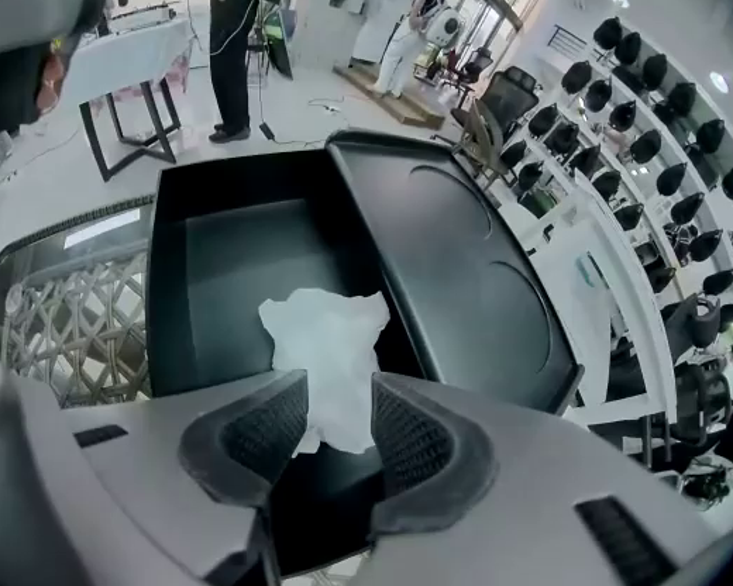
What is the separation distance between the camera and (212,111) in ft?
3.816

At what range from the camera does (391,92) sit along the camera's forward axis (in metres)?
1.997

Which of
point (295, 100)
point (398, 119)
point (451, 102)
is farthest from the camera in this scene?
point (451, 102)

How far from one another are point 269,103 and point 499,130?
2.033 meters

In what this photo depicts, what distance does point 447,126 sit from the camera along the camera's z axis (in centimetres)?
220.4

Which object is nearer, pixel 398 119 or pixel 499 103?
pixel 499 103

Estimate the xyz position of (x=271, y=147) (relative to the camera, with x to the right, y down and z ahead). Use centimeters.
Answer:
(-63.3, -99.6, 118.1)

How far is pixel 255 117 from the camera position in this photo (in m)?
1.284

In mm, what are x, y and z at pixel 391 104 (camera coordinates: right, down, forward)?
(338, -2092, 1908)

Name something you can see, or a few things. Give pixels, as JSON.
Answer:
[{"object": "matte black box", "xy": [203, 266]}, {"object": "lid", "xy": [464, 266]}, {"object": "crumpled white wad", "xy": [324, 331]}]

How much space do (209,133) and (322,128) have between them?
0.892 m

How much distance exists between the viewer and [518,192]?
5.314 feet

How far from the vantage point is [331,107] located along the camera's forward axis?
5.459ft

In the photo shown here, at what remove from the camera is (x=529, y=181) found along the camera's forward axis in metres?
1.280

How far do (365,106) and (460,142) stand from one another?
4.330ft

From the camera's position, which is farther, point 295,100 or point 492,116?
point 295,100

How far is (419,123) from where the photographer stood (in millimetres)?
1957

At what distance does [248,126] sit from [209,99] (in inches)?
34.36
